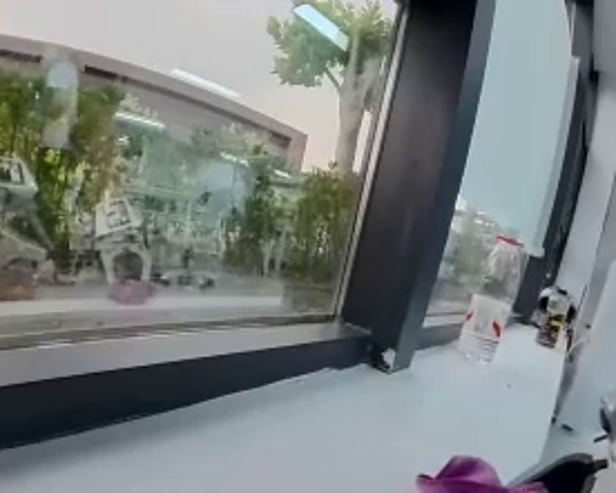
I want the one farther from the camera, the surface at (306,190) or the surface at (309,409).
The surface at (306,190)

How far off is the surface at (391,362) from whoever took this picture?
Roughly 472 millimetres

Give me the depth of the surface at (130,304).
Roughly 333 millimetres

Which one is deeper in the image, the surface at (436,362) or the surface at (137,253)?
The surface at (436,362)

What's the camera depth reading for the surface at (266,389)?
Roughly 350 millimetres

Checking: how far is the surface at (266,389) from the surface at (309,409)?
Roughly 55 millimetres

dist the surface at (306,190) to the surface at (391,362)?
Roughly 279 millimetres

